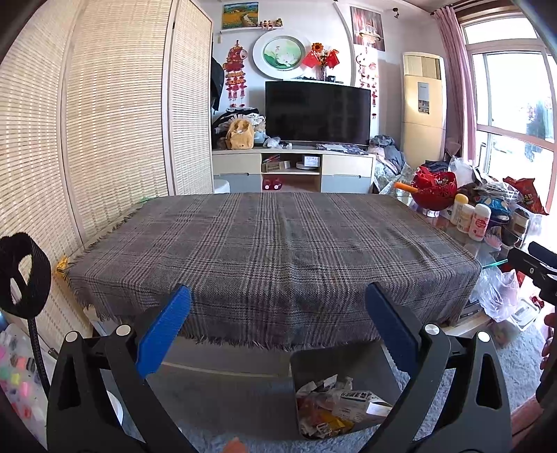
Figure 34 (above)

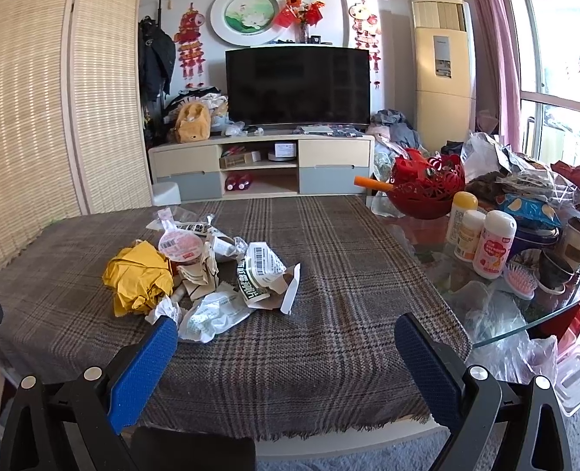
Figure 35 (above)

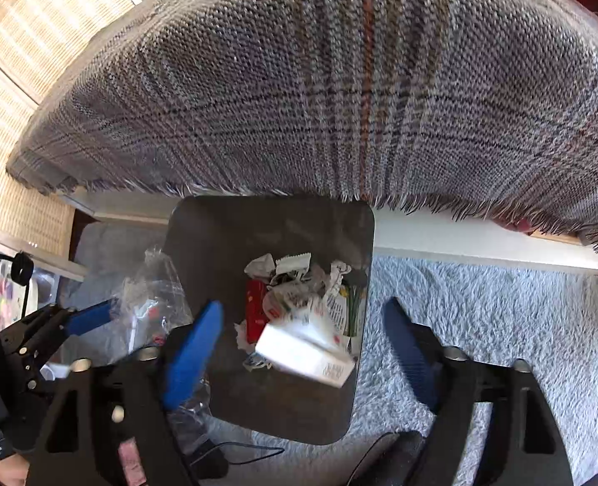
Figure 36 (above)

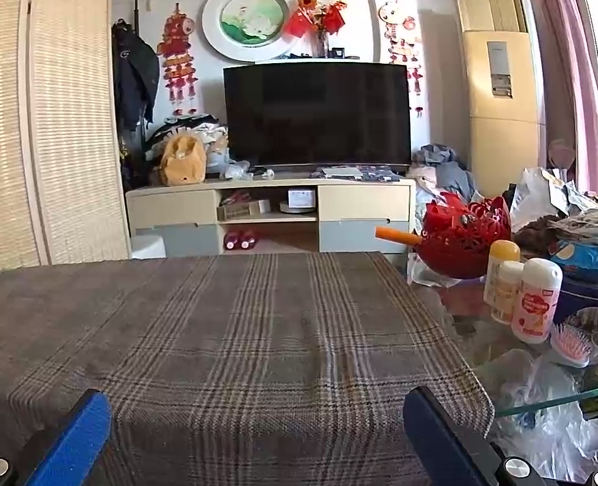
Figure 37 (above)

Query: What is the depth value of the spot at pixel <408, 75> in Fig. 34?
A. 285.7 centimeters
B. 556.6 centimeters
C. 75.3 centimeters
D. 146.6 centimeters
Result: D
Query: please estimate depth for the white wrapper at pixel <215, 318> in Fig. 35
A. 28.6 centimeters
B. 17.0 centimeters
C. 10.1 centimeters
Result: A
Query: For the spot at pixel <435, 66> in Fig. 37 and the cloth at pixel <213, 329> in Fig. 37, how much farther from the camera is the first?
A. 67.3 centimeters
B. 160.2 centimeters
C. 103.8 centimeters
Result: B
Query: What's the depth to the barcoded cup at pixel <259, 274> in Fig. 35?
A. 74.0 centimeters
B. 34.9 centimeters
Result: B
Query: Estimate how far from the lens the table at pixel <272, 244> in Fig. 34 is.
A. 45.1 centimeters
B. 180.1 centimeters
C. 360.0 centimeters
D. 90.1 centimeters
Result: A
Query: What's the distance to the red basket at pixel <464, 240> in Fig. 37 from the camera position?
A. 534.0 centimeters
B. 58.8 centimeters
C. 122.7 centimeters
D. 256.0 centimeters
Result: B
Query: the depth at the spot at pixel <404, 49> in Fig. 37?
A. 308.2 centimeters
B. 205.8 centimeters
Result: B
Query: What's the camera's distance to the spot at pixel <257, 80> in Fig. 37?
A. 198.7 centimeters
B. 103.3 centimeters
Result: A
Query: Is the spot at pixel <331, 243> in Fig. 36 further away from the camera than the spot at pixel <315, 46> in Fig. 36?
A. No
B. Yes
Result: B
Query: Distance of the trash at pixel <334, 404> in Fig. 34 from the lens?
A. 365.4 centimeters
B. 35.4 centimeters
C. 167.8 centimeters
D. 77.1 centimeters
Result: B
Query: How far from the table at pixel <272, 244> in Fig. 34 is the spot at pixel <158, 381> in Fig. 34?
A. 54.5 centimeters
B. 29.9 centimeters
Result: A
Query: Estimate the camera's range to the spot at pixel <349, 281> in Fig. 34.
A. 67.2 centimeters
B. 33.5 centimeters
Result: B
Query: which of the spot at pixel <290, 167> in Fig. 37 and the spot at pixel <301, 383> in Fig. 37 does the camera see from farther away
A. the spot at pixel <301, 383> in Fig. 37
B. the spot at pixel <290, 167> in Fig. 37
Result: B
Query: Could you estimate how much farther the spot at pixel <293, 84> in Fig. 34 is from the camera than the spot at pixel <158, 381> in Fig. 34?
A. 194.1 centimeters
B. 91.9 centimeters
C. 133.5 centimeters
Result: C
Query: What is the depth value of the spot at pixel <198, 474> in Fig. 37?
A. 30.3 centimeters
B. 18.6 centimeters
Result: A
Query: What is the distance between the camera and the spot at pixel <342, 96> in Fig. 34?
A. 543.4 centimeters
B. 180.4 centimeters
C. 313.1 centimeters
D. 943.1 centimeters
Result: B
